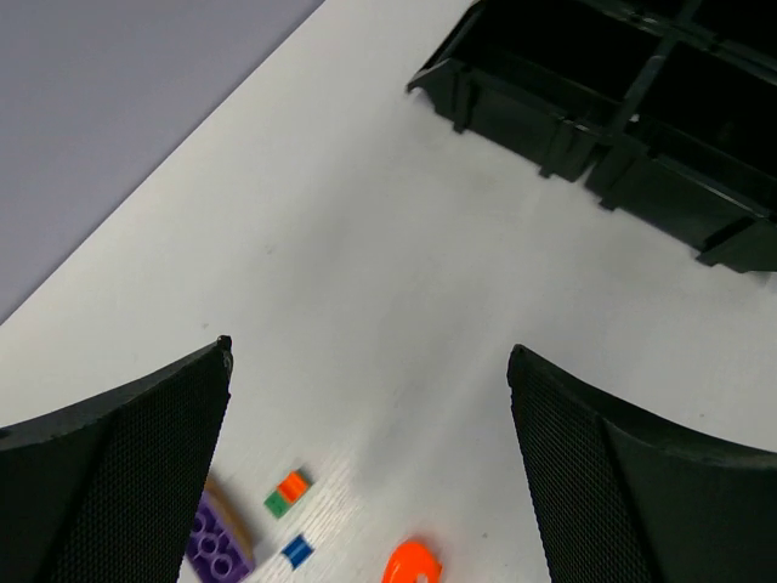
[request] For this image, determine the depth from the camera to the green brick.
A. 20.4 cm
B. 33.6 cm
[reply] B.
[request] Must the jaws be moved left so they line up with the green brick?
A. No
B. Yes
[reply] B.
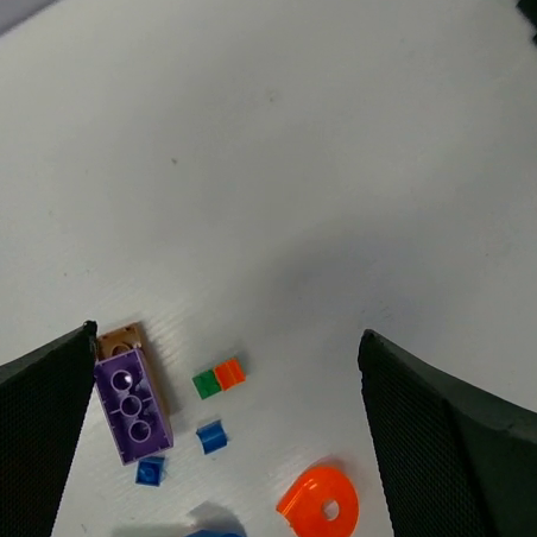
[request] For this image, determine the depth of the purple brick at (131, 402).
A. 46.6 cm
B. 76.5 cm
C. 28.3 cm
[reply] C.
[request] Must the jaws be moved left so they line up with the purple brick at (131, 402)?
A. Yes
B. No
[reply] A.
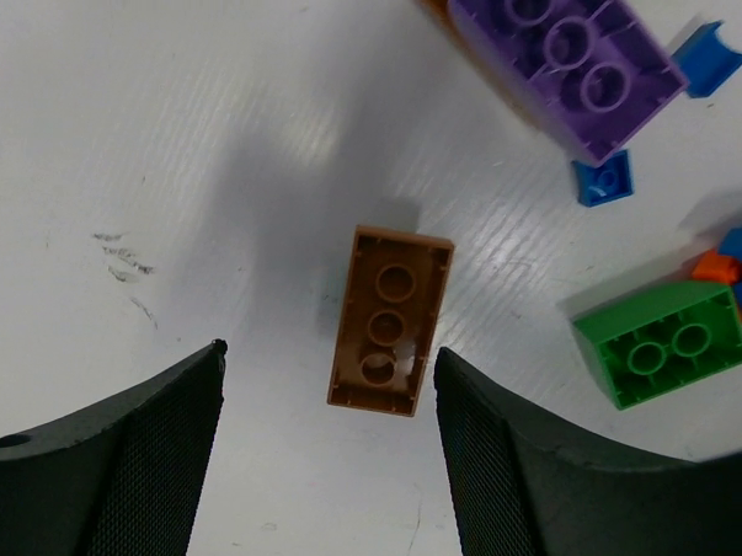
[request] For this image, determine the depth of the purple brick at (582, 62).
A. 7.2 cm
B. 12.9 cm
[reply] B.
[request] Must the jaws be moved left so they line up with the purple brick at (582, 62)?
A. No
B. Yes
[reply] A.
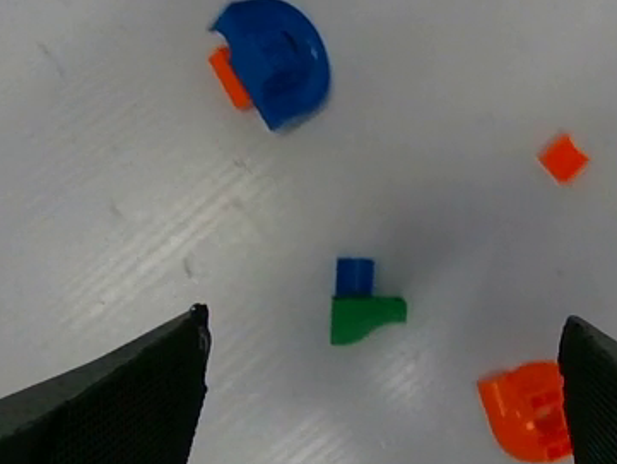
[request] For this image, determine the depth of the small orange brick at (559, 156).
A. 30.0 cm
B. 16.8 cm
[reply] A.
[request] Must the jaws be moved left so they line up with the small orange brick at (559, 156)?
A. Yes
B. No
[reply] B.
